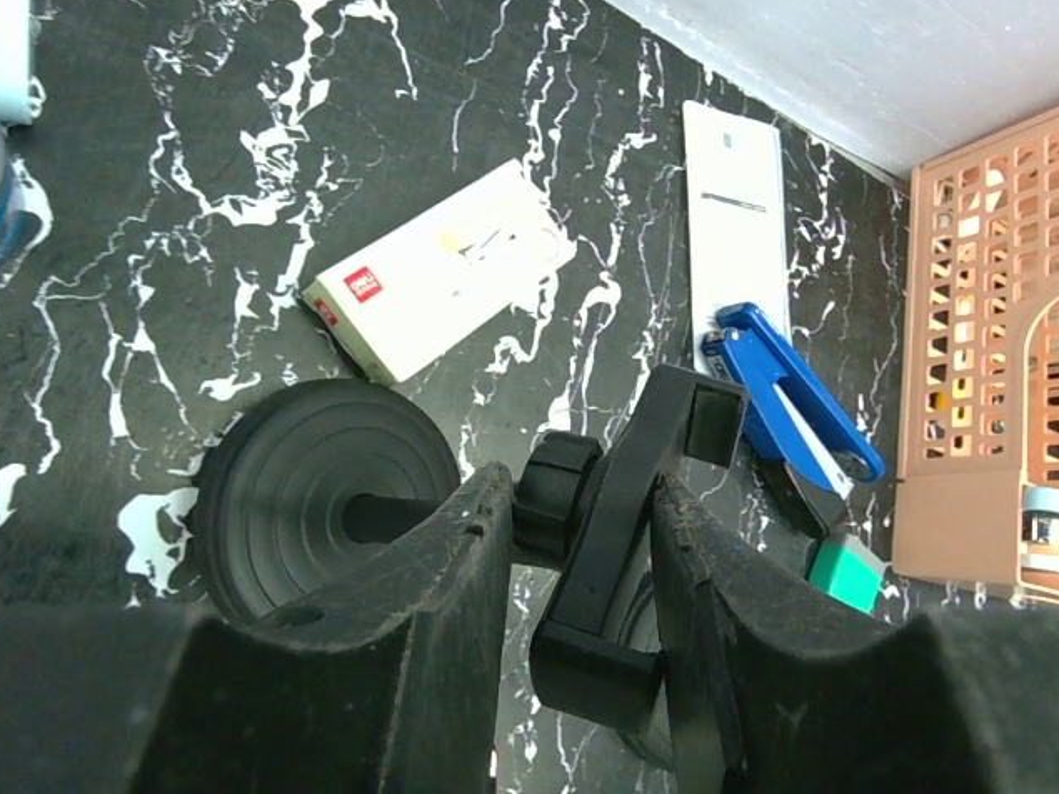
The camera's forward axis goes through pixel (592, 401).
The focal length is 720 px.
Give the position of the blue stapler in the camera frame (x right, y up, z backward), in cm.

[13.6, -3.1, -44.0]

